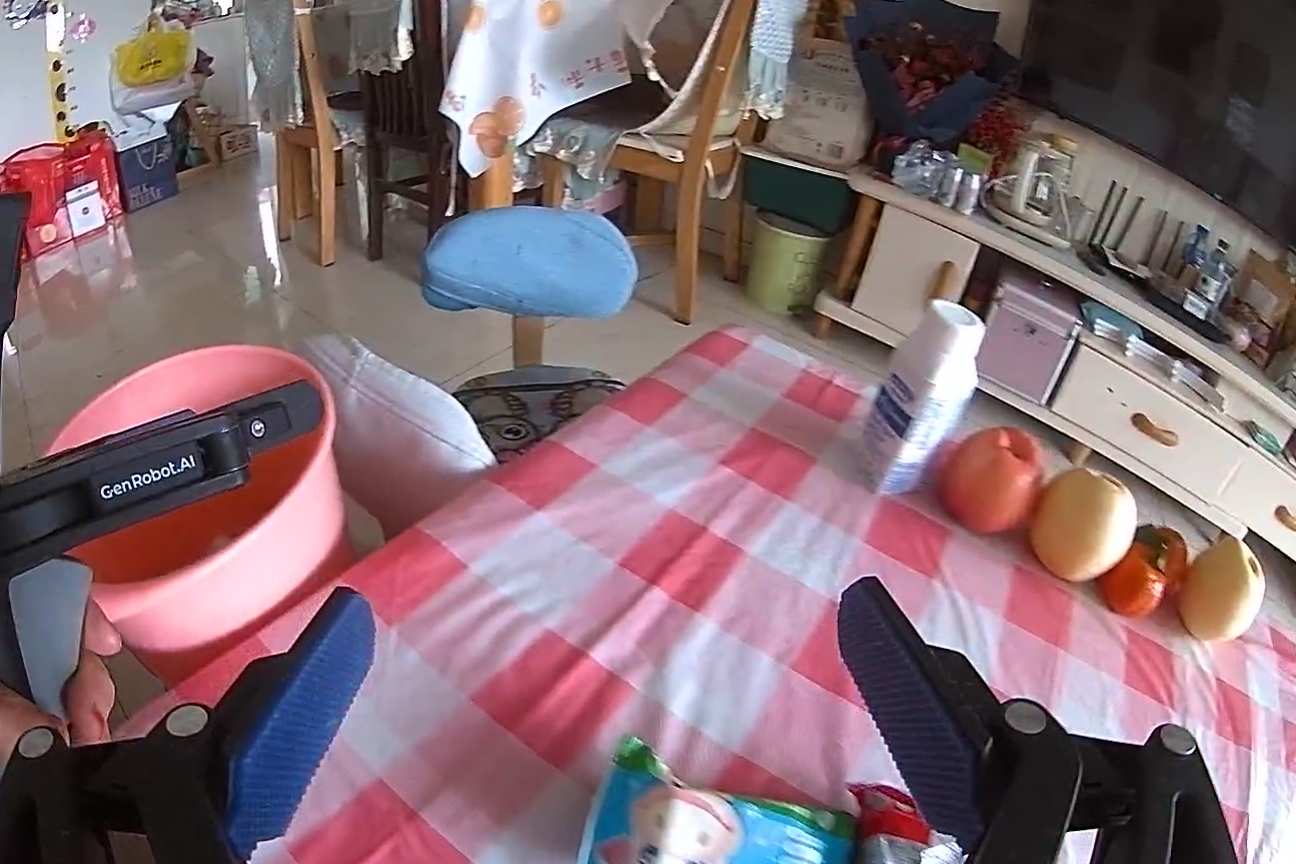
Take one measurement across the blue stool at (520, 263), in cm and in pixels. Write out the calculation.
Actual size ~ 21.9 cm
Edge pixels: (456, 218), (598, 318)
Size in pixels = sqrt((598 - 456)**2 + (318 - 218)**2) = 174 px
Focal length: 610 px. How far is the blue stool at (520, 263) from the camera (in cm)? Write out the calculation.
Depth = focal length * actual size / size in pixels = 610 * 21.9 / 174 = 76.8 cm
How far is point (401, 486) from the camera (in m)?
0.415
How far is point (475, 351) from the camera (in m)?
1.363
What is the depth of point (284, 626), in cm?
27.2
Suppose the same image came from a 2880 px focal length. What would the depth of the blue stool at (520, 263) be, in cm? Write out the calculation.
Depth = focal length * actual size / size in pixels = 2880 * 21.9 / 174 = 362.5 cm
